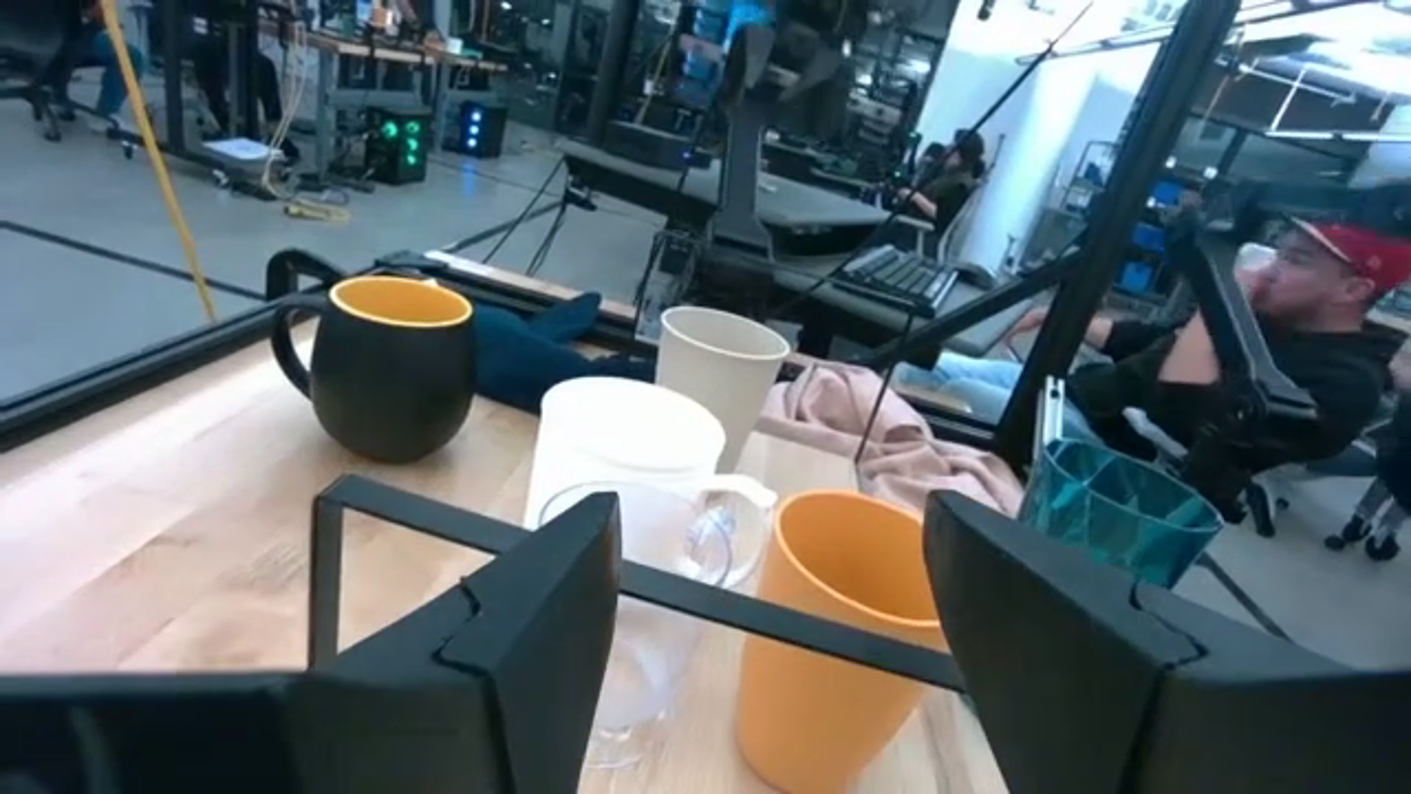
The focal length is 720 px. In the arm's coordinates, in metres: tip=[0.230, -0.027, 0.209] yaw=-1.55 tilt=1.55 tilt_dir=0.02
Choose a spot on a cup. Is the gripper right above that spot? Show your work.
Cup: pixel (741, 362)
Spot straight below the gripper: below the picture
Gap right in the picture ~ 0.023 m
Gap up in the picture ~ 0.291 m
Picture right, in the arm's axes = (cos(yaw), sin(yaw)) = (cos(-1.55), sin(-1.55)) = (0.021, -1.000)
Picture up, in the arm's axes = (-sin(yaw), cos(yaw)) = (1.000, 0.021)
Move = gap right * picture right + gap up * picture up = 0.023 * (0.021, -1.000) + 0.291 * (1.000, 0.021) = (0.291, -0.017) m
Goal = tip + move = (0.230, -0.027) + (0.291, -0.017) = (0.521, -0.044) m
Length of the move = sqrt(0.291**2 + (-0.017)**2) = 0.291 m
Lined up (within 0.02 m)? 0.291 >= 0.02, so no
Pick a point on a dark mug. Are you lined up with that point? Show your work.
Dark mug: pixel (384, 382)
Spot straight below the gripper: below the picture
Gap right in the picture ~ -0.185 m
Gap up in the picture ~ 0.326 m
Picture right, in the arm's axes = (cos(yaw), sin(yaw)) = (cos(-1.55), sin(-1.55)) = (0.021, -1.000)
Picture up, in the arm's axes = (-sin(yaw), cos(yaw)) = (1.000, 0.021)
Move = gap right * picture right + gap up * picture up = -0.185 * (0.021, -1.000) + 0.326 * (1.000, 0.021) = (0.322, 0.192) m
Goal = tip + move = (0.230, -0.027) + (0.322, 0.192) = (0.552, 0.165) m
Length of the move = sqrt(0.322**2 + 0.192**2) = 0.375 m
Lined up (within 0.02 m)? 0.375 >= 0.02, so no
